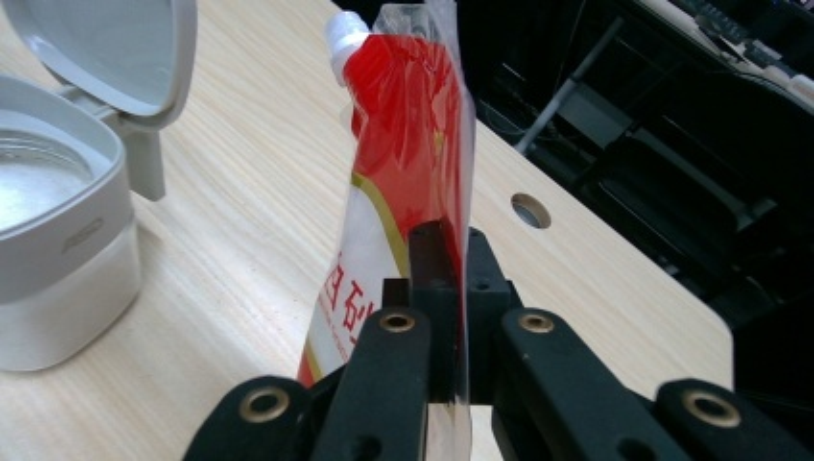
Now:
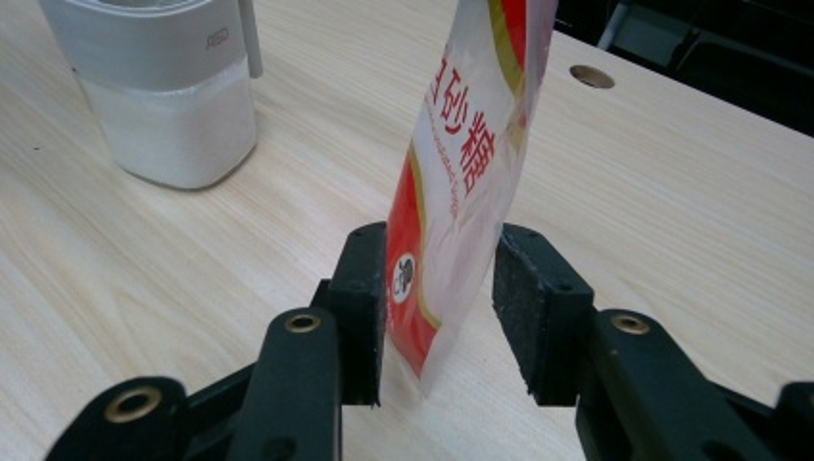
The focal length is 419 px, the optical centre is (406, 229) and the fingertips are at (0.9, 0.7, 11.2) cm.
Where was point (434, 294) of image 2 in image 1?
out of view
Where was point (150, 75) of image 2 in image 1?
out of view
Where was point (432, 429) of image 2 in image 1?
out of view
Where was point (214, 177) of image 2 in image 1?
[64, 355]
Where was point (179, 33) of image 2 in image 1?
[29, 249]
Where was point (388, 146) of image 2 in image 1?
[298, 299]
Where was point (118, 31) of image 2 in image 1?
out of view
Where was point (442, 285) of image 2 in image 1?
out of view
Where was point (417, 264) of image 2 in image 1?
out of view
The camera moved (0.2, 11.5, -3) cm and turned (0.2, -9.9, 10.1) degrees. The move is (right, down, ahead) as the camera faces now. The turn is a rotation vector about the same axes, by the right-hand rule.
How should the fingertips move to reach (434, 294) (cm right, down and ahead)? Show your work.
Match in image 1: out of view, so can't triangulate
Depth ≈ 14.0 cm
Right of the camera = (x - centre x) · depth / focal length = (434 - 406) · 14.0 / 419 = 0.9 cm
Down from the camera = (y - centre y) · depth / focal length = (294 - 229) · 14.0 / 419 = 2.2 cm
From the fingertips = (right, down, depth) - fingertips = (0.9, 2.2, 14.0) - (0.9, 0.7, 11.2) = (0.0, 1.5, 2.8) cm
If I closed now, would that point be between the fingertips? no
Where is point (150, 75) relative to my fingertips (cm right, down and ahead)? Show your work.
Match in image 1: out of view, so can't triangulate
Depth ≈ 19.0 cm
Right of the camera = (x - centre x) · depth / focal length = (150 - 406) · 19.0 / 419 = -11.6 cm
Down from the camera = (y - centre y) · depth / focal length = (75 - 229) · 19.0 / 419 = -7.0 cm
From the fingertips = (right, down, depth) - fingertips = (-11.6, -7.0, 19.0) - (0.9, 0.7, 11.2) = (-12.5, -7.7, 7.8) cm
If I closed now, would that point be between the fingertips? no
